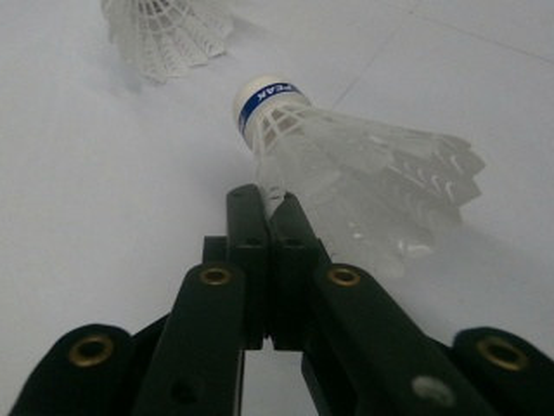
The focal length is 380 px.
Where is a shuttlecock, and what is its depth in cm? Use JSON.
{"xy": [168, 33], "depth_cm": 21.6}
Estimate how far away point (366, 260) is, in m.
0.13
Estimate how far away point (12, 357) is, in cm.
14.9
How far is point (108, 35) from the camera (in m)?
0.23
